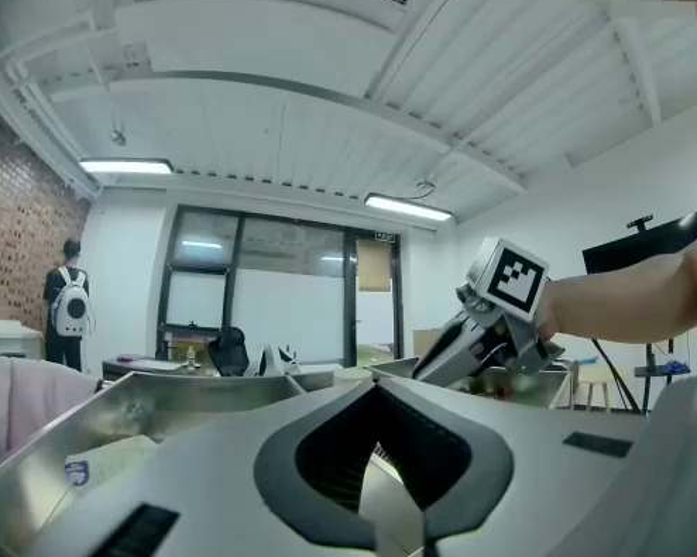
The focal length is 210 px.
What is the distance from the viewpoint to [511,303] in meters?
0.174

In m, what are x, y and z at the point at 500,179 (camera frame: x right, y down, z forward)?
(1.910, -1.280, 2.150)

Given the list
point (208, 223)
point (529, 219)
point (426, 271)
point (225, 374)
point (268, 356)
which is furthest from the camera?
point (426, 271)

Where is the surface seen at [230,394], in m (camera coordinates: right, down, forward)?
(-0.267, 0.255, 0.422)

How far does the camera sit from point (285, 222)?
3236 mm

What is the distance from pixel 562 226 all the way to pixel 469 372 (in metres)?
3.003

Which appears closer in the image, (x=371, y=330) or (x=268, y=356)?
(x=268, y=356)

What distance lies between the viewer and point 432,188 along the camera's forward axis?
9.019ft

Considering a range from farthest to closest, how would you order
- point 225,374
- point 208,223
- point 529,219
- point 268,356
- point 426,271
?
1. point 426,271
2. point 208,223
3. point 529,219
4. point 268,356
5. point 225,374

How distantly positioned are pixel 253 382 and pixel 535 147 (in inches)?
125.89

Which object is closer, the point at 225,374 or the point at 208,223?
the point at 225,374

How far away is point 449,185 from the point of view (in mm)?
2685

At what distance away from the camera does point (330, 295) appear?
328.3 centimetres

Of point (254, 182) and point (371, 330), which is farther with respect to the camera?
point (371, 330)

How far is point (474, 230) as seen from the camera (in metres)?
3.229

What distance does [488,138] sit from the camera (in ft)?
5.747

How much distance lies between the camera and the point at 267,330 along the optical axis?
2.905 m

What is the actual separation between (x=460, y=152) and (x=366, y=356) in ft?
10.119

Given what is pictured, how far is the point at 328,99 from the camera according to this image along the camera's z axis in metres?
1.356

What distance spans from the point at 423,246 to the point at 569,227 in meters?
2.431

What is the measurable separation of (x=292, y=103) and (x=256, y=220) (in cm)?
187.3

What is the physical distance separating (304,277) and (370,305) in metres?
1.152

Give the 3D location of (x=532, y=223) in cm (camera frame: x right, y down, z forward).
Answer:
(246.4, -74.7, 218.8)
